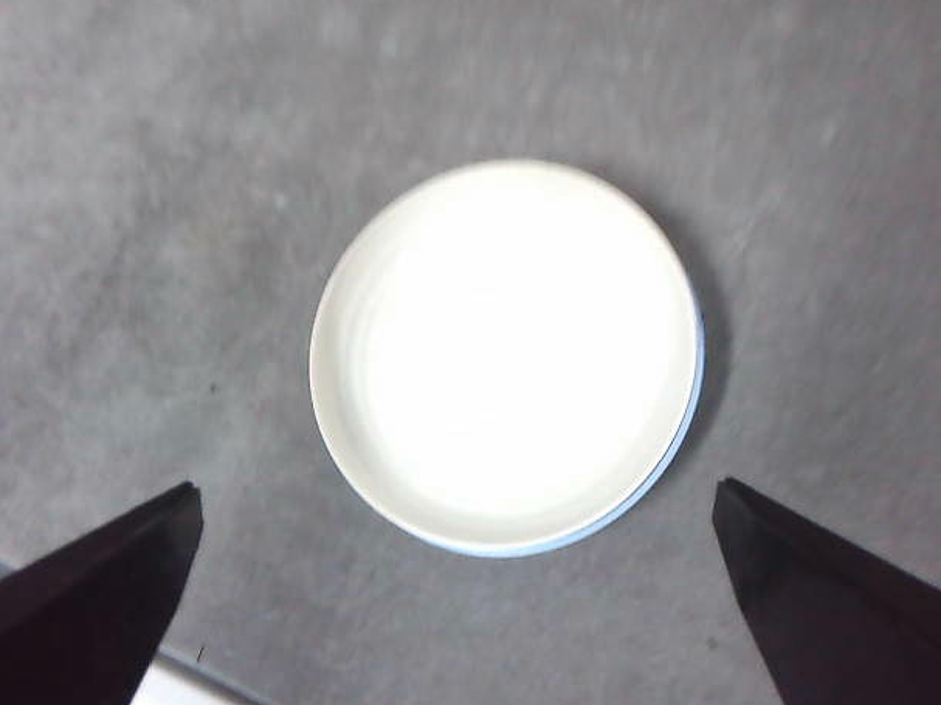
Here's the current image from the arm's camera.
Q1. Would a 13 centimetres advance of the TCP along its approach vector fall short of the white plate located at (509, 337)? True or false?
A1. True.

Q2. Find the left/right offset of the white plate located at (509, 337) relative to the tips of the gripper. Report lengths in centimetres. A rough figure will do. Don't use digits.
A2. Right three centimetres.

